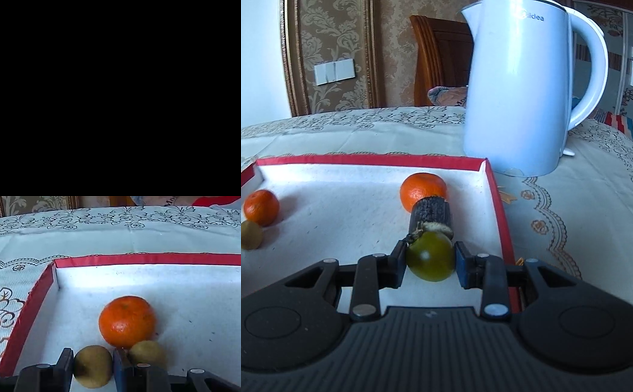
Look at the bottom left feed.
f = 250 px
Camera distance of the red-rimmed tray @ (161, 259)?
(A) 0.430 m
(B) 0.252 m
B
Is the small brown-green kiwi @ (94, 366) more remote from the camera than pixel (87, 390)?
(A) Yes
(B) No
B
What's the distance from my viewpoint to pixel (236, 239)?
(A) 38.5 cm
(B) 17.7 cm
A
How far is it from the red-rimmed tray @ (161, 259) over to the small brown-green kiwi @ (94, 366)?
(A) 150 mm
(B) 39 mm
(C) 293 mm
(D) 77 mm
A
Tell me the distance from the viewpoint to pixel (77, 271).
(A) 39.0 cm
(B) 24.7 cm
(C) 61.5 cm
B
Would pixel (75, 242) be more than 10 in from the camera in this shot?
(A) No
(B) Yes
B
